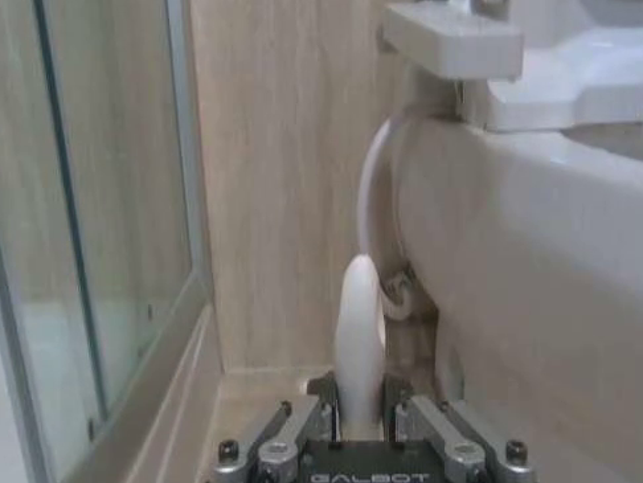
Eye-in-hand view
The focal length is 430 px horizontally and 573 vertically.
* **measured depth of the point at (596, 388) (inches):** 12.6
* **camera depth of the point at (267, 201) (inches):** 32.5
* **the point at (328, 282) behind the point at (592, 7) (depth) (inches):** 15.7
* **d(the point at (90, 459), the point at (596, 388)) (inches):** 20.3
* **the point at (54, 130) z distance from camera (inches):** 16.9
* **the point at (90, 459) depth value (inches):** 19.3
